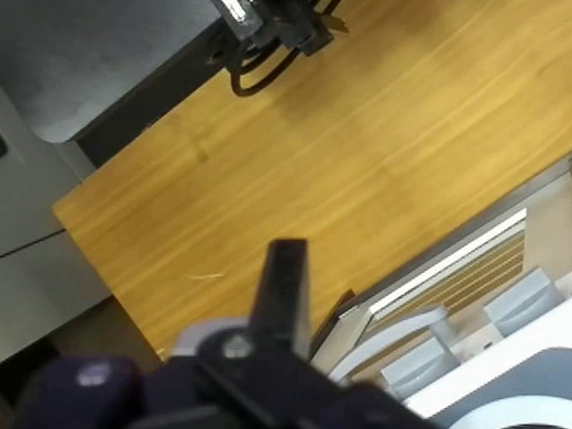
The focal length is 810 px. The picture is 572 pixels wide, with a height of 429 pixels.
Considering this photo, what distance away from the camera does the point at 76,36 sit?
50.5 centimetres

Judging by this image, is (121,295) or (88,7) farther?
(121,295)

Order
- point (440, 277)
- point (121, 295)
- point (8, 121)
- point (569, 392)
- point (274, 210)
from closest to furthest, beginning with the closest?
point (569, 392) < point (440, 277) < point (274, 210) < point (121, 295) < point (8, 121)

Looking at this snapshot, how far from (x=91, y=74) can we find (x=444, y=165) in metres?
0.485

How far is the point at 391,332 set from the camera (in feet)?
1.687

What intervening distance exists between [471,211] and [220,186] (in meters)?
0.296

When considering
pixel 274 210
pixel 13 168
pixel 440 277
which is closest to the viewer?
pixel 440 277

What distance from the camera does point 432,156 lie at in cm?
89.2

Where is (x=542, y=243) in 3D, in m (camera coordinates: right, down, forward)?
(0.189, 0.022, 0.580)

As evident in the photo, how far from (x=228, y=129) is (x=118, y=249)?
8.27 inches

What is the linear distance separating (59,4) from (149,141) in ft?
1.568

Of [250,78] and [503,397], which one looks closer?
[503,397]

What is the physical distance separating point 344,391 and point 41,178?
123.5cm

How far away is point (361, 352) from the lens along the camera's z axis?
1.752 feet

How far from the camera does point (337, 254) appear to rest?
948mm

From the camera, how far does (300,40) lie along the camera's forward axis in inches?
20.38

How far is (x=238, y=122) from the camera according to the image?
94.6cm

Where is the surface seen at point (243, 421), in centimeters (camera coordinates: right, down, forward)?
(-0.5, 2.7, 10.8)

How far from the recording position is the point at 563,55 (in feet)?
2.719

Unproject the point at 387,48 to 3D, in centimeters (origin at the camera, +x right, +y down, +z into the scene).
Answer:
(11.3, -18.4, 88.1)

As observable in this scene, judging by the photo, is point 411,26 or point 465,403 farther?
point 411,26

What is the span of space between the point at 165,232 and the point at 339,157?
9.29 inches

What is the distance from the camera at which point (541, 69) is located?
0.838 meters
